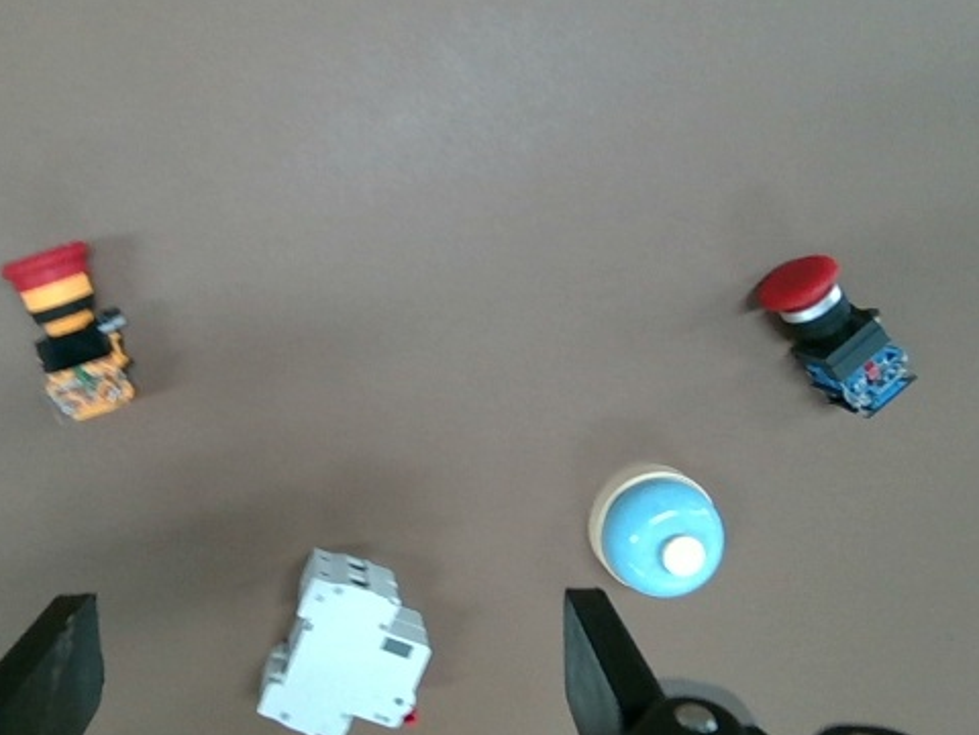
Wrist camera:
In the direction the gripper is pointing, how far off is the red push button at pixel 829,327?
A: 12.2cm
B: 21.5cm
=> B
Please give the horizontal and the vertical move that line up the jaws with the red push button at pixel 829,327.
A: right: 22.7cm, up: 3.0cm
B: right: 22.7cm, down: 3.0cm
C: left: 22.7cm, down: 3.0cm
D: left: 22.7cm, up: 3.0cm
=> A
